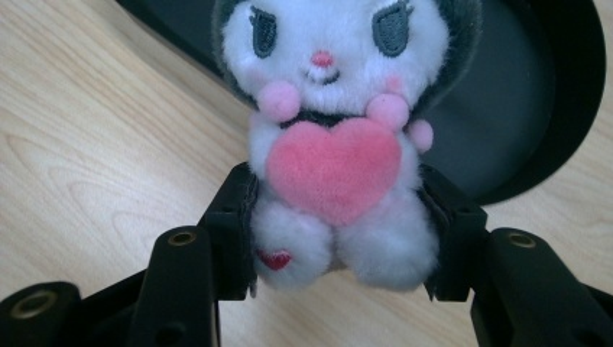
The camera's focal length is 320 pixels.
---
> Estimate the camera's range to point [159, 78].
Its depth is about 181 millimetres.
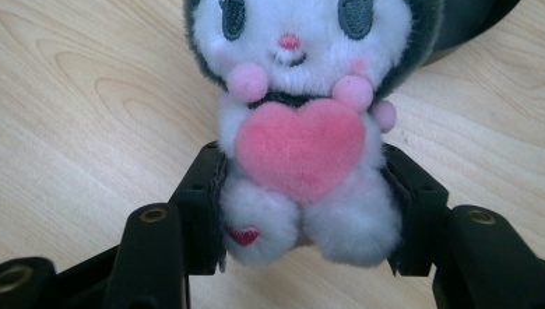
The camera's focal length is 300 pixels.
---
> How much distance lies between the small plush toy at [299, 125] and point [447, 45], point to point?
~172 millimetres
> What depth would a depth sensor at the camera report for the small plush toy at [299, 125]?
I'd say 61 millimetres.
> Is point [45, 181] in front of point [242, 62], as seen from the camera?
no
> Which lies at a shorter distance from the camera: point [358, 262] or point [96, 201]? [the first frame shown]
Point [358, 262], by the look of it.
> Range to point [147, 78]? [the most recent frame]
It's 182 millimetres away.
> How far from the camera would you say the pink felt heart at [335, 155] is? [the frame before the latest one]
I'd say 60 millimetres.
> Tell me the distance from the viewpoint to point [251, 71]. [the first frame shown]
I'd estimate 68 millimetres.
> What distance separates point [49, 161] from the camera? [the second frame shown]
Close to 178 millimetres.
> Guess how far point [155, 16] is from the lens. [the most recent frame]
Looks like 185 millimetres.
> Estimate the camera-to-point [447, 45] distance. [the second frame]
Depth: 184 millimetres.
